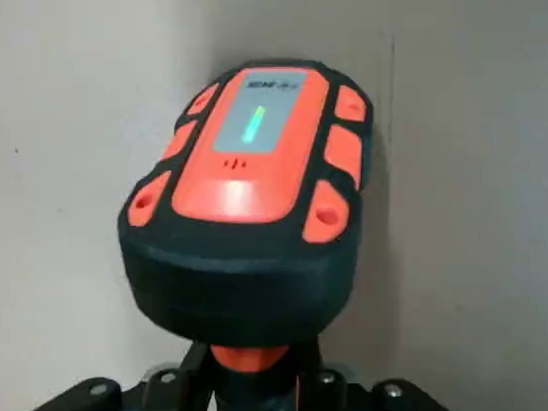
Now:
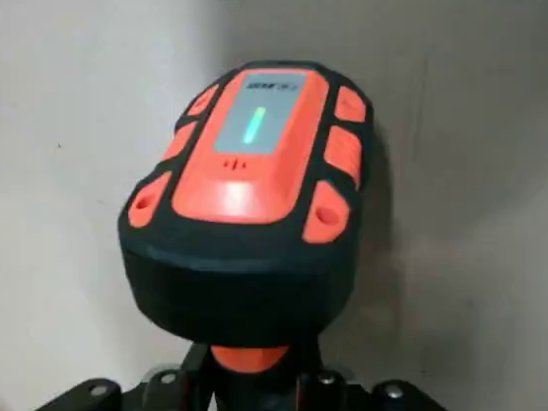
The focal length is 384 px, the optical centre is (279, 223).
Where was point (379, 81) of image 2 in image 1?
[351, 68]
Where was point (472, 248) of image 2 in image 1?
[461, 249]
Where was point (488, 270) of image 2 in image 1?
[479, 272]
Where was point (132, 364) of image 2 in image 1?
hidden
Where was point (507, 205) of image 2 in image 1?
[493, 199]
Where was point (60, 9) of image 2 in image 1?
[15, 2]
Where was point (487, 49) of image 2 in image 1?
[460, 31]
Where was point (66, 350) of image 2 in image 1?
[24, 384]
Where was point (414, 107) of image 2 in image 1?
[389, 96]
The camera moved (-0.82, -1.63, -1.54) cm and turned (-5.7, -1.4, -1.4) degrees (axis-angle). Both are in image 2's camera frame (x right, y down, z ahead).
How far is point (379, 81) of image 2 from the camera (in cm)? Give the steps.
Match in image 1: (351, 68)
Lens distortion: small
Corrected for the turn = (351, 68) rotated by (5.7, 1.4, 1.4) degrees = (369, 23)
Shift in y = 23 − 81 = -58 px
Pixels from centre = 23 − 223 = -200 px
Depth = (focal length × move down − pixels from centre × move ahead) ÷ shift = (384 × (-1.63) − (-200) × (-1.54)) ÷ (-58) = (-625.92 − 308) ÷ (-58) = -933.92 ÷ (-58) = 16.1 cm
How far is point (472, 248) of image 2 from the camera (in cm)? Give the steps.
Match in image 1: (461, 249)
Lens distortion: small
Corrected for the turn = (461, 249) rotated by (5.7, 1.4, 1.4) degrees = (472, 215)
Shift in y = 215 − 248 = -33 px
Pixels from centre = 215 − 223 = -8 px
Depth = (focal length × move down − pixels from centre × move ahead) ÷ shift = (384 × (-1.63) − (-8) × (-1.54)) ÷ (-33) = (-625.92 − 12.32) ÷ (-33) = -638.24 ÷ (-33) = 19.3 cm
